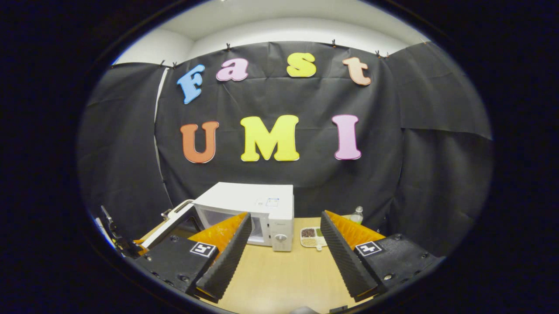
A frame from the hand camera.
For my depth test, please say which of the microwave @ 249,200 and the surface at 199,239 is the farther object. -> The microwave @ 249,200.
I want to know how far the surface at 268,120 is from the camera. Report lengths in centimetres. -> 81.5 cm.
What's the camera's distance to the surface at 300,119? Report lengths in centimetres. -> 79.9 cm.
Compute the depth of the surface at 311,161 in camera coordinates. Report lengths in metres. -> 0.824 m.
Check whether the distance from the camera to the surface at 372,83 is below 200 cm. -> Yes.
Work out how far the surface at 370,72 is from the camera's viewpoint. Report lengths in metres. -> 0.652 m.
